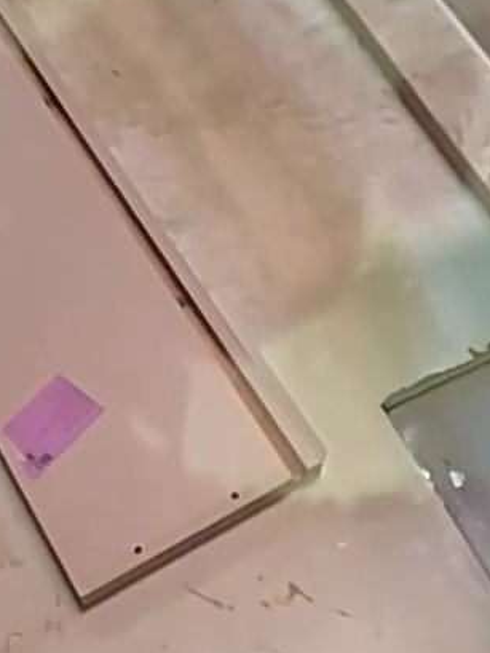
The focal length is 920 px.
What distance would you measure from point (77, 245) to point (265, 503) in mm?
218

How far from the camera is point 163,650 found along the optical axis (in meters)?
0.50

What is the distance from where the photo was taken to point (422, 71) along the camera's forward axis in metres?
0.70

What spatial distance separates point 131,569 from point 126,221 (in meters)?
0.24

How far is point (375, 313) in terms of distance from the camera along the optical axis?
608mm

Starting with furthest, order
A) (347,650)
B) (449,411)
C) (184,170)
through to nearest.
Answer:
(184,170) > (449,411) > (347,650)

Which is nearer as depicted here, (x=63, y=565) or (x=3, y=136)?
(x=63, y=565)

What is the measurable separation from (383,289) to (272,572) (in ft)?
0.67

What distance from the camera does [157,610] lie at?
1.676 ft

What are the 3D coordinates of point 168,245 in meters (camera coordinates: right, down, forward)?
(-0.050, -0.051, 0.629)

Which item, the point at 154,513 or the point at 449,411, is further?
the point at 449,411

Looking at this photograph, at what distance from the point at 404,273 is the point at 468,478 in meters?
0.15

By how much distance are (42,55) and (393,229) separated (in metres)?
0.28

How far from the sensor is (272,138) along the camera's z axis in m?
0.69

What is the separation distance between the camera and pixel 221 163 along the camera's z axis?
0.68m

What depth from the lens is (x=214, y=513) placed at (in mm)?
524

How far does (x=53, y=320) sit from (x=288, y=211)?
0.577 feet

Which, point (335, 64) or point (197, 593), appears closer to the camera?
point (197, 593)

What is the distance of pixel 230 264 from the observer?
0.62 metres

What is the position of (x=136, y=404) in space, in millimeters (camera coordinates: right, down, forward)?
(-66, 48, 561)

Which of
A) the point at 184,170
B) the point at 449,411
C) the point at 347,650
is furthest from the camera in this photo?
the point at 184,170

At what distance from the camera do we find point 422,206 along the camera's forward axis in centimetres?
65.7

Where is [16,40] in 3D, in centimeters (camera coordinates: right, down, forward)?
(-16.6, -20.3, 72.2)
